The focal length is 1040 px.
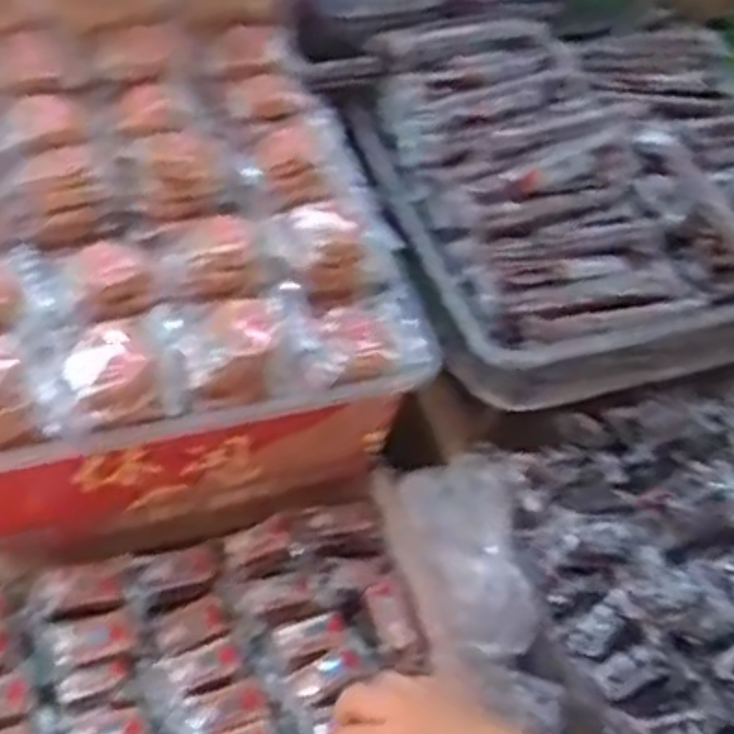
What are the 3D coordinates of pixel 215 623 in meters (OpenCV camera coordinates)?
(-0.093, 0.158, 0.637)

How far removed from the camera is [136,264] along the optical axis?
0.597 metres

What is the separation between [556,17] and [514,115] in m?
0.149

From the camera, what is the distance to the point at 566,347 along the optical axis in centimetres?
62.5

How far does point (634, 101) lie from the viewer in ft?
2.443

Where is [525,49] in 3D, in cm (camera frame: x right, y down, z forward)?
(11.6, -23.3, 77.1)

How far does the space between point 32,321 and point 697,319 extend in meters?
0.399

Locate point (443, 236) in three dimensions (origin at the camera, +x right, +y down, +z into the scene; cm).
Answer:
(4.8, -8.2, 65.9)

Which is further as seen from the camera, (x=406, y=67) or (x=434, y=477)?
(x=406, y=67)

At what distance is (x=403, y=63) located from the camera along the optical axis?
0.745 metres

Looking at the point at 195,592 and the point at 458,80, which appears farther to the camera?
the point at 458,80

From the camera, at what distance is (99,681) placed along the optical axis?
0.605m

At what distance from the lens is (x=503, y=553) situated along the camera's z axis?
2.097ft

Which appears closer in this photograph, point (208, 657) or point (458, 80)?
point (208, 657)

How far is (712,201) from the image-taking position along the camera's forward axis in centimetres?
67.5

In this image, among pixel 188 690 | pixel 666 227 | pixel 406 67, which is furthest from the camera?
pixel 406 67

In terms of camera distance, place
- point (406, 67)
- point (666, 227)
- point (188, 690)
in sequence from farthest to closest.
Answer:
1. point (406, 67)
2. point (666, 227)
3. point (188, 690)

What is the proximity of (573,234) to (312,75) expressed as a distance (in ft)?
0.714

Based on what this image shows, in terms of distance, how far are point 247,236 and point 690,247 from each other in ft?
0.932

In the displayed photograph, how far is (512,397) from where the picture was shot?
0.668 metres

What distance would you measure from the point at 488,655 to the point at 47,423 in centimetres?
29.4

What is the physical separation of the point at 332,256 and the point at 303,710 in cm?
26.4

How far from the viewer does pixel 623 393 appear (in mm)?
703
